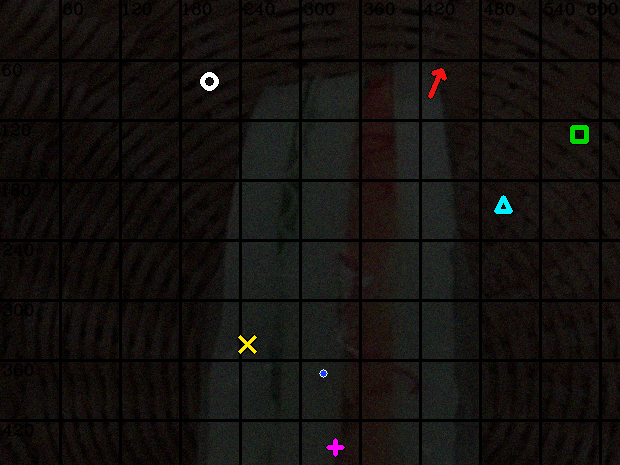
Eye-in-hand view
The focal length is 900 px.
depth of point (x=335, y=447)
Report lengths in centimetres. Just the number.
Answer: 16.3
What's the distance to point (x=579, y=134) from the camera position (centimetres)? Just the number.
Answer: 23.5
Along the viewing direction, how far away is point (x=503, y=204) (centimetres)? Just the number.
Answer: 23.9
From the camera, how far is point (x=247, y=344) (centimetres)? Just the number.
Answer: 18.2
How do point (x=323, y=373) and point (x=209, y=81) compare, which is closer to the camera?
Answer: point (x=323, y=373)
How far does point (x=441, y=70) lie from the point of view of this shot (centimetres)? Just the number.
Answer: 23.7
